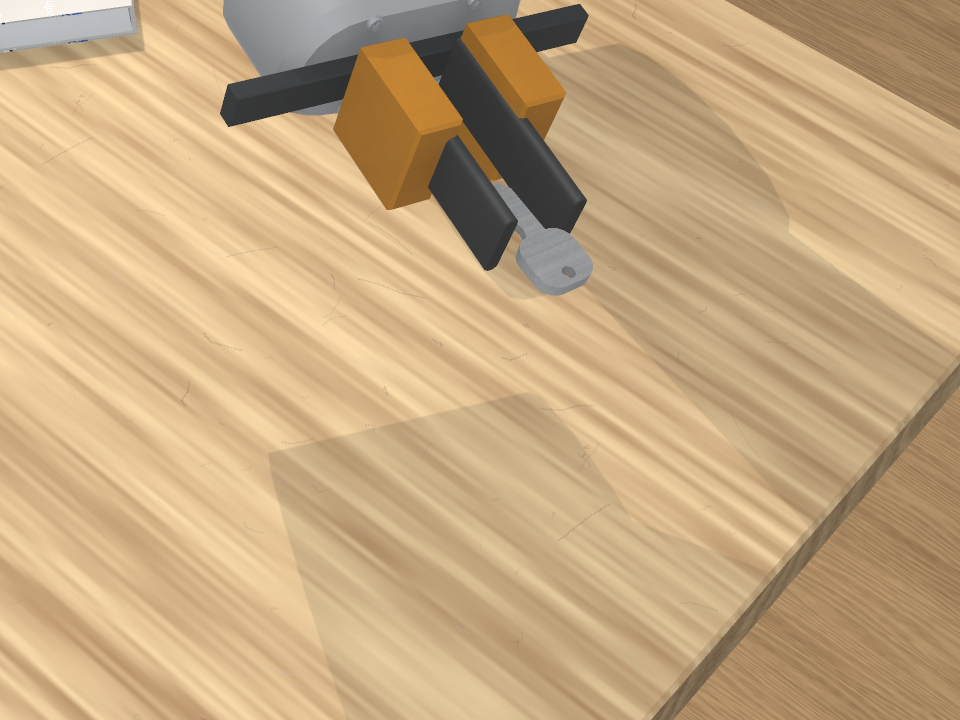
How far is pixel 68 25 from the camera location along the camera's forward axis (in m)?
0.75

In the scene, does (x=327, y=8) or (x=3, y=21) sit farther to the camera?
(x=3, y=21)

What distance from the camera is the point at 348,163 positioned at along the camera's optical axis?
0.72 metres

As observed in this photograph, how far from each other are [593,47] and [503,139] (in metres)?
0.27

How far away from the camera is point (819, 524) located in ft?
2.04

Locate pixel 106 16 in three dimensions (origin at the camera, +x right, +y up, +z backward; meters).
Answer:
(-0.158, 0.146, -0.755)

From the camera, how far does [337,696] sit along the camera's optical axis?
58.1 cm

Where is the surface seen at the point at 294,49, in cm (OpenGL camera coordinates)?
(-5.1, 8.5, -48.7)

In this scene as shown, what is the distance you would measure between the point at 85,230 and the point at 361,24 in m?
0.25

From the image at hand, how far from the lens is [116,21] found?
0.76 meters

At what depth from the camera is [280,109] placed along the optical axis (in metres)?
0.49

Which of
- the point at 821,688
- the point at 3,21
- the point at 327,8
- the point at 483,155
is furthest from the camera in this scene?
the point at 821,688

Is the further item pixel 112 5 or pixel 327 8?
pixel 112 5

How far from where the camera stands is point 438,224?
701 millimetres

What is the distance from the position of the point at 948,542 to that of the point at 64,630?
3.780ft

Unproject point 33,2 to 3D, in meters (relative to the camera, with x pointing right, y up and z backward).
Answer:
(-0.188, 0.151, -0.751)

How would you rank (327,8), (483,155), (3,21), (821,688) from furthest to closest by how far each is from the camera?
(821,688) → (3,21) → (483,155) → (327,8)

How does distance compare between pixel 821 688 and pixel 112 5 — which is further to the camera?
pixel 821 688

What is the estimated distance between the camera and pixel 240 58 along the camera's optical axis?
0.76 meters

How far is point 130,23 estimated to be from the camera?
0.76 meters

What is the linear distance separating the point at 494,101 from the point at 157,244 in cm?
23.5

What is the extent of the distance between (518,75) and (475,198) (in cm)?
4.2

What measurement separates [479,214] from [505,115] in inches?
1.39
